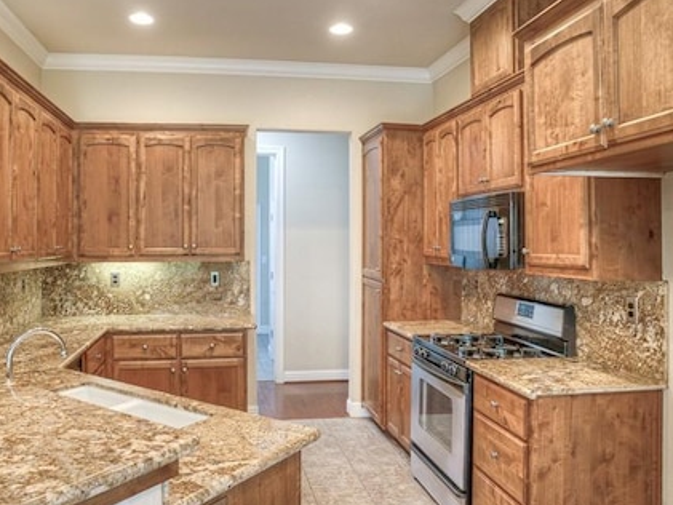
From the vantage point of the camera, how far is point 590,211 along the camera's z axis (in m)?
2.47

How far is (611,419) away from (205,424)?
1.79m

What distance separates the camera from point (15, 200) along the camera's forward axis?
272 centimetres

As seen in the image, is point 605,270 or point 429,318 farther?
point 429,318

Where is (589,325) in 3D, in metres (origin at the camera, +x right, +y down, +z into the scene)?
(1.30, 0.38, 2.83)

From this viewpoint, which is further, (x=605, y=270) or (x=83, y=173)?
(x=83, y=173)

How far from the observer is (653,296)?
2.50 m

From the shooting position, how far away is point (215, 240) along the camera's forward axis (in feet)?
13.5

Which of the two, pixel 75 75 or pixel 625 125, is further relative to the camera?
pixel 75 75

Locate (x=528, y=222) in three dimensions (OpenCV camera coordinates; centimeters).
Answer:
(101, -16, 288)

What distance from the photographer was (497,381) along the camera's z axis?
100 inches

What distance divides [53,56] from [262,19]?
1.89 metres

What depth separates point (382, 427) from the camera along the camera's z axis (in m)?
4.27

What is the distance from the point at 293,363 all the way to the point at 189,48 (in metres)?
3.48

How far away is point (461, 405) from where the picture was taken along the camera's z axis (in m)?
2.85

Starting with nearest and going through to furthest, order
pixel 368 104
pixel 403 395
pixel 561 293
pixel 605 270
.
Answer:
pixel 605 270 → pixel 561 293 → pixel 403 395 → pixel 368 104

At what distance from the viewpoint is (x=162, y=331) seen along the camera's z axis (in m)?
3.65

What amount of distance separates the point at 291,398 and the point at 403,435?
1724 mm

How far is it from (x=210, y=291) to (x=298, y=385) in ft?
6.32

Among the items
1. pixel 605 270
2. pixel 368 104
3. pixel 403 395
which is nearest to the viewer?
pixel 605 270

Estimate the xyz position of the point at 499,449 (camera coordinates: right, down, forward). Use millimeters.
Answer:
(768, 943, 2560)

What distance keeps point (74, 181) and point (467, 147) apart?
2.93 meters

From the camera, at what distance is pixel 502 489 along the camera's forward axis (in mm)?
2536
